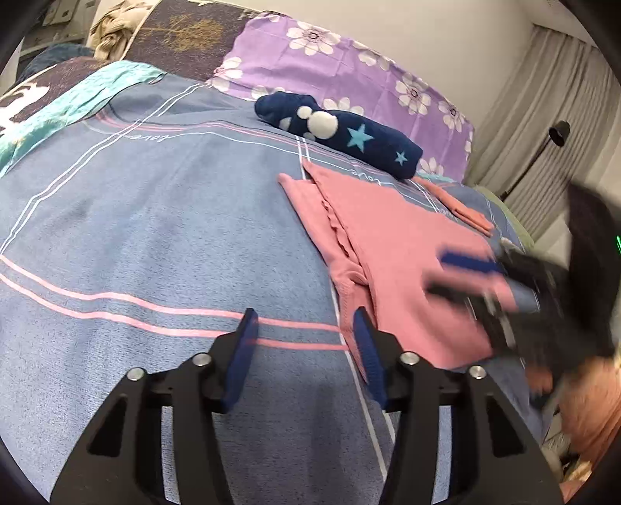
[INFO] camera depth of the blue striped bedsheet seen at (136, 232): 14.6 centimeters
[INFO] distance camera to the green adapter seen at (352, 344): Not in this picture
[INFO] depth of point (484, 147): 128.5 centimeters
[INFO] pixel of the pink garment: (392, 256)
[INFO] measured depth of point (432, 143): 110.2 centimeters
[INFO] purple flowered pillowcase pixel: (349, 65)
